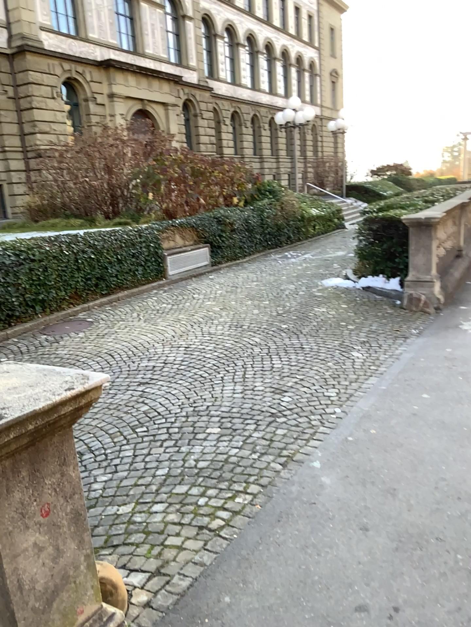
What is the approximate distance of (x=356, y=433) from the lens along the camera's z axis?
3613 mm

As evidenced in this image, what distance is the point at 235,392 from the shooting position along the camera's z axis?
15.3 ft

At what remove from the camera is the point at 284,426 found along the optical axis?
385 centimetres

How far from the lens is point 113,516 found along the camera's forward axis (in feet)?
9.25

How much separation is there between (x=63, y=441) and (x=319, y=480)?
1801 mm

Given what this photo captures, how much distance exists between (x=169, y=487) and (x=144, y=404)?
1605 mm

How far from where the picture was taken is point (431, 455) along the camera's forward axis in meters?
3.24

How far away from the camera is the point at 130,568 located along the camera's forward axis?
2.35m

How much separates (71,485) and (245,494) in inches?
57.6

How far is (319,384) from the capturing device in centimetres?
463

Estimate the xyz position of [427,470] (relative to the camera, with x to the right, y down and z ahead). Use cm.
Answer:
(114, 97, 307)

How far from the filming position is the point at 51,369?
1702 millimetres

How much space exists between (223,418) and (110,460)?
3.11ft

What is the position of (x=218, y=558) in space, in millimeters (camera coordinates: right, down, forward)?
(-75, 1169, 2396)

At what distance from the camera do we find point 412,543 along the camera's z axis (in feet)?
7.99

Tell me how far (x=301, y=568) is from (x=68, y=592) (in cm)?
105

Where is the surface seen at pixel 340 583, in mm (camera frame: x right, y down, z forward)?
(455, 1181, 2207)
